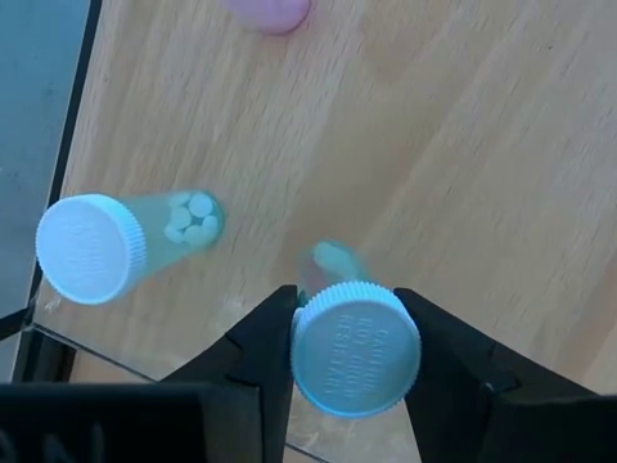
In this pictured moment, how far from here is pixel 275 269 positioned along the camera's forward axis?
0.505 feet

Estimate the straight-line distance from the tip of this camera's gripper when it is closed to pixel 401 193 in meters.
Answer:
0.050

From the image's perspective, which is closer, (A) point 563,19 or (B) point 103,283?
(B) point 103,283

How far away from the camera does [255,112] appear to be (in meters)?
0.145

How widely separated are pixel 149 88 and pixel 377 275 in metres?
0.106

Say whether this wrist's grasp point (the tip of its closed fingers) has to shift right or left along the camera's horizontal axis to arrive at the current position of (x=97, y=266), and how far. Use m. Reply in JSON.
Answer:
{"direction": "left", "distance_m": 0.061}

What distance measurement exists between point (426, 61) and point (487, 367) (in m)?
0.102

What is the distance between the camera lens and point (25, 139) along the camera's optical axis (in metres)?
1.185

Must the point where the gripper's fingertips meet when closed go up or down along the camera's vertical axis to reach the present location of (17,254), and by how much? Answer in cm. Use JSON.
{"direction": "down", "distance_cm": 4.9}

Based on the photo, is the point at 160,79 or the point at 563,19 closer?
the point at 563,19

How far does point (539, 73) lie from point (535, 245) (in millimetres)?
53

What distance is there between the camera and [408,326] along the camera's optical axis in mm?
81

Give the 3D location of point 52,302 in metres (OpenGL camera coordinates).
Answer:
(-0.109, -0.030, -0.176)

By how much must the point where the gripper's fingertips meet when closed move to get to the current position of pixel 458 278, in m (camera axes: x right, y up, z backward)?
(0.040, 0.004, -0.032)

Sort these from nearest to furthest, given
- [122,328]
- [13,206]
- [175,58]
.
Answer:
[175,58], [122,328], [13,206]

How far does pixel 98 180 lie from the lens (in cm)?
16.1

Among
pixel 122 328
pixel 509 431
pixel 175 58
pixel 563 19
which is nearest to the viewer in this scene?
pixel 509 431

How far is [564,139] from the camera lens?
12.8 cm

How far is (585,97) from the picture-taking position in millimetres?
125

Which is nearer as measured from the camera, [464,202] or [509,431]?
[509,431]

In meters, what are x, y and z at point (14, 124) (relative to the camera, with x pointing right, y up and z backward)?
(-0.840, 0.307, -1.184)

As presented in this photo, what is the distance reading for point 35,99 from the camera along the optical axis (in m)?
1.157

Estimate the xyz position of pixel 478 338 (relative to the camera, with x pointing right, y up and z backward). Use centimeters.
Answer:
(3.0, -1.9, -7.3)

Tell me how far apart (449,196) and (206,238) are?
0.086m

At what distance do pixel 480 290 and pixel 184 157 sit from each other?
11.5cm

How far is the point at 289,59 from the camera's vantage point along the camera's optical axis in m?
0.139
